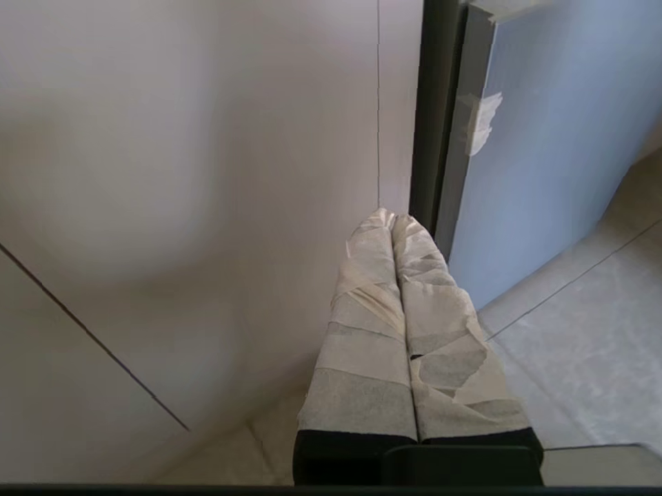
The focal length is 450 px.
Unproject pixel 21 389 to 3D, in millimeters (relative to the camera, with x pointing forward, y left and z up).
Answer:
(576, 386, -177)

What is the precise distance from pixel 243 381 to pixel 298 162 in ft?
1.656

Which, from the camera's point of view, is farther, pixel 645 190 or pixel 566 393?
pixel 645 190

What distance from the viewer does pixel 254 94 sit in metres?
0.489

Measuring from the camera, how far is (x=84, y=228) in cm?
47.8

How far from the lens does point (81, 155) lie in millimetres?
428

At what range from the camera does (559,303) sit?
45.73 inches

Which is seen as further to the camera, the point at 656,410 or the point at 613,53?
the point at 656,410

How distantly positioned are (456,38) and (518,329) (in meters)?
0.801

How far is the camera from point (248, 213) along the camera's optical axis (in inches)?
23.61

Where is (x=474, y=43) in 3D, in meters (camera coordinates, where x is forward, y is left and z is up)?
(0.548, -0.176, 0.252)

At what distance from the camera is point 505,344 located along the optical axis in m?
1.103

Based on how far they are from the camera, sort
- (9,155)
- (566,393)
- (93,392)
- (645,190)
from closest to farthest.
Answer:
(9,155)
(93,392)
(566,393)
(645,190)

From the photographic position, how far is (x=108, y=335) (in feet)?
1.957

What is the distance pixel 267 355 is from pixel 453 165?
496 millimetres

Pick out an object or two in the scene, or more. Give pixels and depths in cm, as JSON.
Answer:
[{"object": "cream cabinet panel", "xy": [152, 173], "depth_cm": 48.0}]

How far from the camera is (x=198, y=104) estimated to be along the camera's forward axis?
46.0cm

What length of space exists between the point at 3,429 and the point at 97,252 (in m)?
0.306
